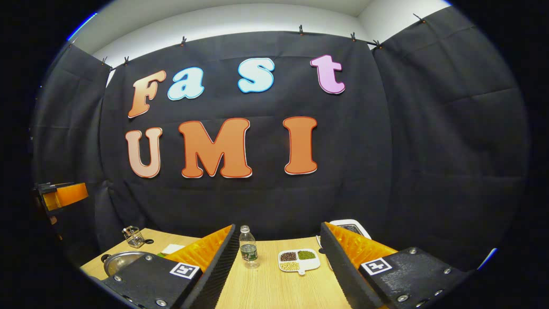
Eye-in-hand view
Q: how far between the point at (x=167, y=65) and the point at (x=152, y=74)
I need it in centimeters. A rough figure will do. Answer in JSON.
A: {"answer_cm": 12}
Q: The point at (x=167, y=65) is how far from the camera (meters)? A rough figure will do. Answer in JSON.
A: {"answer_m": 0.74}
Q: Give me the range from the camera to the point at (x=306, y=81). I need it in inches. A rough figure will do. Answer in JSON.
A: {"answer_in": 31}
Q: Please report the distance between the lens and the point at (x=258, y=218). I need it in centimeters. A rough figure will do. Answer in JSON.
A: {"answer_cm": 81}
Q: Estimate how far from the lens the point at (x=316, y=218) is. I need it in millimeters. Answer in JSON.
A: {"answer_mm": 821}
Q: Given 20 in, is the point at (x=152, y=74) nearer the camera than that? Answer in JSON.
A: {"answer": false}
